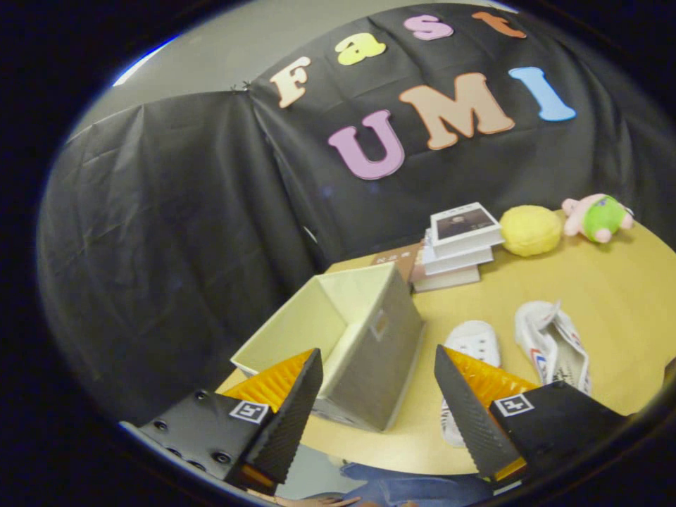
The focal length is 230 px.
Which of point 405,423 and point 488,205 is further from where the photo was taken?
point 488,205

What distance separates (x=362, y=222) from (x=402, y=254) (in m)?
0.434

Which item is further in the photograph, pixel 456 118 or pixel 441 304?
pixel 456 118

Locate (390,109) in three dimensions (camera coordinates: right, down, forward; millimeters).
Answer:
(191, -730, 811)

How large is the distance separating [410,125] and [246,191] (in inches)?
32.06

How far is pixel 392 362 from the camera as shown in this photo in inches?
11.70

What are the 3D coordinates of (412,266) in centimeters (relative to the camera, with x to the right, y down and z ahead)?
(20.5, 4.1, 61.8)

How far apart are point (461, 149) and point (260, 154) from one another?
37.51 inches

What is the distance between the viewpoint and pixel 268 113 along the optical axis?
1058 mm

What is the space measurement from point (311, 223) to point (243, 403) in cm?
115.1

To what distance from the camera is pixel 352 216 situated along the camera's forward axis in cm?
112.8

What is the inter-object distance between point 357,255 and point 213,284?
0.730 m

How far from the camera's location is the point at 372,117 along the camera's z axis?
2.845 feet

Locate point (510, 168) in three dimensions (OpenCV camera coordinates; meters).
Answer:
(0.667, -0.411, 0.680)

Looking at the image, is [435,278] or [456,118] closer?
[435,278]

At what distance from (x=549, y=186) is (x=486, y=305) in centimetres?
73.9

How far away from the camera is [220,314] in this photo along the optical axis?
812 mm

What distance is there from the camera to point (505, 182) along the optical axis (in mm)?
718

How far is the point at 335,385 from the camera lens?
8.01 inches

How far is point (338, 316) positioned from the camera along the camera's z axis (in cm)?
51.0

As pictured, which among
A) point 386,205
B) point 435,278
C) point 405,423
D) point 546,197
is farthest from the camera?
point 386,205

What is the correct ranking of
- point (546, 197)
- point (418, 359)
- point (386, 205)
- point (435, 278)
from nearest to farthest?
point (418, 359) → point (435, 278) → point (546, 197) → point (386, 205)

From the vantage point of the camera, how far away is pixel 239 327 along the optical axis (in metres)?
0.853
